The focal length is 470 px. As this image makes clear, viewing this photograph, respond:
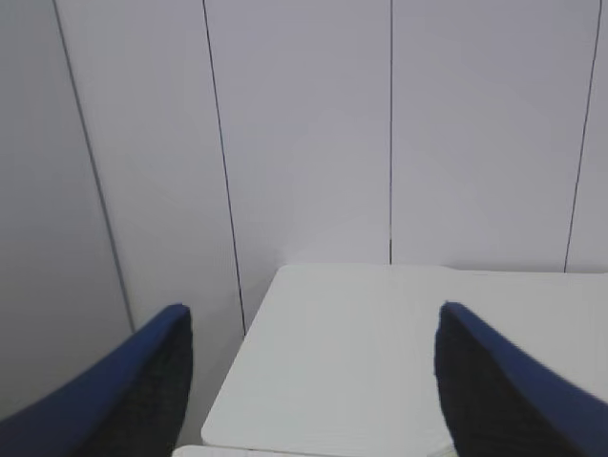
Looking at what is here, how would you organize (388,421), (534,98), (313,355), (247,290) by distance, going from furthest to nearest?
(247,290) > (534,98) > (313,355) > (388,421)

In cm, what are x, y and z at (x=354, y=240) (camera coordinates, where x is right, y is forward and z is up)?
(12.5, 116.0, -2.9)

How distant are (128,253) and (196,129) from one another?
401mm

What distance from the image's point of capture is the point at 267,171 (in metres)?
1.117

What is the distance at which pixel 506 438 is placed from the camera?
0.083 meters

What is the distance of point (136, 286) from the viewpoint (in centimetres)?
129.8

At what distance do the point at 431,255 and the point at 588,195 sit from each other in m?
0.360

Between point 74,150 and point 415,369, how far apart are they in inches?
34.82

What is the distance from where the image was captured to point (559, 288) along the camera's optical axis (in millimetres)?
1033

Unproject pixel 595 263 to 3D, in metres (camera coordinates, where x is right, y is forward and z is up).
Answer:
(0.674, 1.099, -0.080)

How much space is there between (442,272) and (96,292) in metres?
0.853

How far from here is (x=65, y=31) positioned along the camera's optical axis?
1.053 m

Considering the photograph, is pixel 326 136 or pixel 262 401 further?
pixel 326 136

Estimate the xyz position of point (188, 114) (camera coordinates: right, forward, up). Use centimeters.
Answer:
(-26.9, 108.9, 26.6)

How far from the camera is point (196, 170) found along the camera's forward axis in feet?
3.746

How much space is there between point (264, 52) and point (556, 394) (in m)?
1.022

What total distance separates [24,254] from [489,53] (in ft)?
3.402

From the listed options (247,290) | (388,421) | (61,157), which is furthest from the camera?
(247,290)

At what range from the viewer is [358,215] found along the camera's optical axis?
3.712 feet

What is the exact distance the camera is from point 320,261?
119.6 centimetres

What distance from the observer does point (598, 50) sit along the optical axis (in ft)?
3.019

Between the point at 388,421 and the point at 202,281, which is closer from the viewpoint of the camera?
the point at 388,421

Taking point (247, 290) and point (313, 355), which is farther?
point (247, 290)
